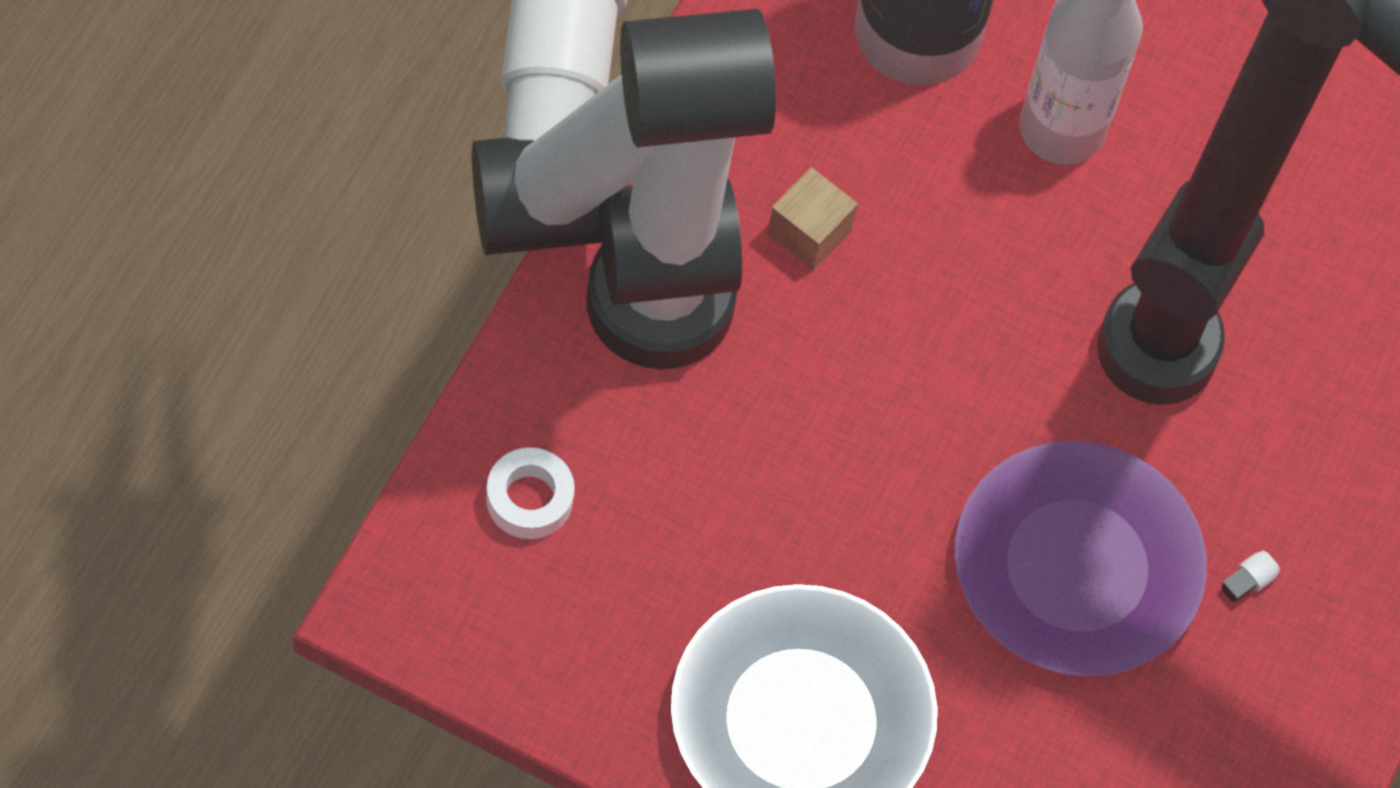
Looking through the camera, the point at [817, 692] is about 2.64 metres away.
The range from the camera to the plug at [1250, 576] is 2.69 metres.
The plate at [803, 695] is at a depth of 2.64 metres.
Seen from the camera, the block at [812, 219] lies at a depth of 2.74 metres.
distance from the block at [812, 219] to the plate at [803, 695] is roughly 0.32 metres
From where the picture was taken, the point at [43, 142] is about 3.55 metres away.
